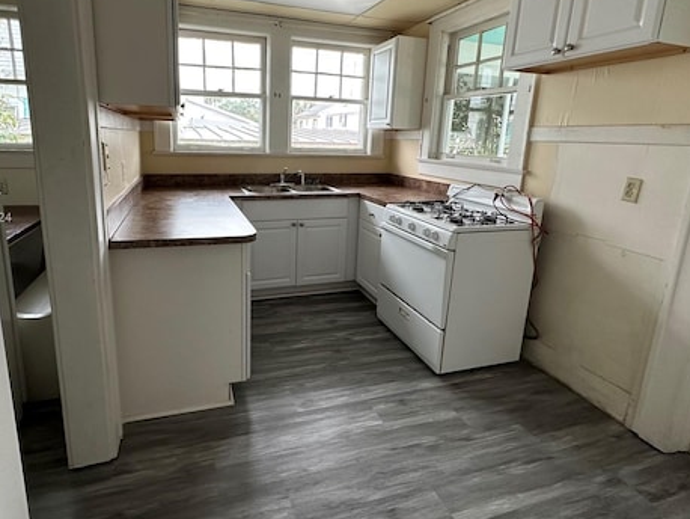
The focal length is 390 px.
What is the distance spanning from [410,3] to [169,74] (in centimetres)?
223

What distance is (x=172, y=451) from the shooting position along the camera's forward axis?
5.62 ft

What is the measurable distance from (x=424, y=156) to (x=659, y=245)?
1890 millimetres

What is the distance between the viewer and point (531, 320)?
105 inches

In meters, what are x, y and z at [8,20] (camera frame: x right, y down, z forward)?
(-2.42, -1.71, 2.39)

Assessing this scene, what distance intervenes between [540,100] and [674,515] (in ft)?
6.72

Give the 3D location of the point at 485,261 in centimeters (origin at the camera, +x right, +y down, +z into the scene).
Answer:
(78, -1, 235)

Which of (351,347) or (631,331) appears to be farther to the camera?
(351,347)

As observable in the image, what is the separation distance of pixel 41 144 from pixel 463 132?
114 inches

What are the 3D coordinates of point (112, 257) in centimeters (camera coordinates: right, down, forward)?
(-100, -1, 158)

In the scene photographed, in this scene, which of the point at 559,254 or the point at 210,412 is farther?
the point at 559,254

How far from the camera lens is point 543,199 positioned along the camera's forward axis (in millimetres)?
2478

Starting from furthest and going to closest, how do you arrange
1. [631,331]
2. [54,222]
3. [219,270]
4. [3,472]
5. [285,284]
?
[285,284], [631,331], [219,270], [54,222], [3,472]

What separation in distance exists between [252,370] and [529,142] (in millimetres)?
2198

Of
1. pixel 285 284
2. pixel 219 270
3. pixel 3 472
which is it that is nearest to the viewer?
pixel 3 472

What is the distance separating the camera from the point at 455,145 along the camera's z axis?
3286 mm

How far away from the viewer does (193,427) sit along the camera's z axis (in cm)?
186

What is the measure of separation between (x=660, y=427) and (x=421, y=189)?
2184 millimetres

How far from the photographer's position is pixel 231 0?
2.77m

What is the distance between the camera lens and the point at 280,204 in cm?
310

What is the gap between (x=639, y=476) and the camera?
1.90 m

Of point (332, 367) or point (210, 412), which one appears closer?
point (210, 412)

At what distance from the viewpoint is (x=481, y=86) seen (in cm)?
297
